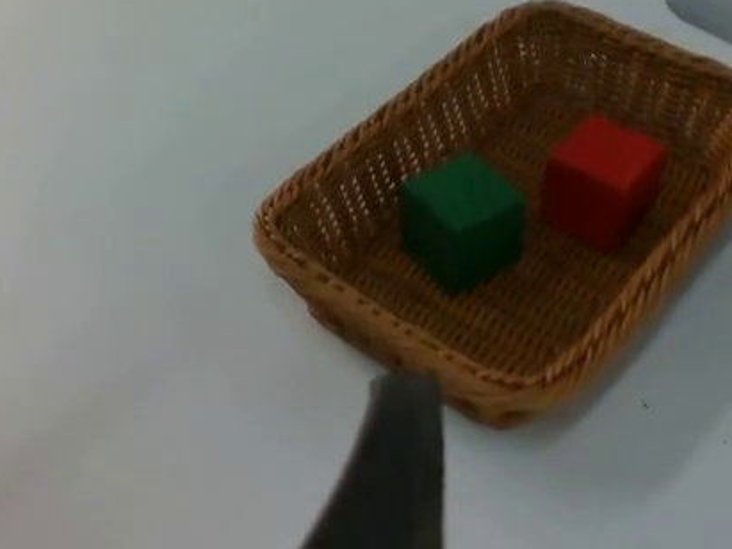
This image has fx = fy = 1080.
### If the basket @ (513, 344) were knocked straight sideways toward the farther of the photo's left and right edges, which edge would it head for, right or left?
left

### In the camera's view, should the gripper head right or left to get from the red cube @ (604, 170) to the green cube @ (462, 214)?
left

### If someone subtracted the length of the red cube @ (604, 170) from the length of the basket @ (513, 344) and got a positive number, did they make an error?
no

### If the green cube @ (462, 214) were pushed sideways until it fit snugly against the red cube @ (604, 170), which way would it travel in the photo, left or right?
right

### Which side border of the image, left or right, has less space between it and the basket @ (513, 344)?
right

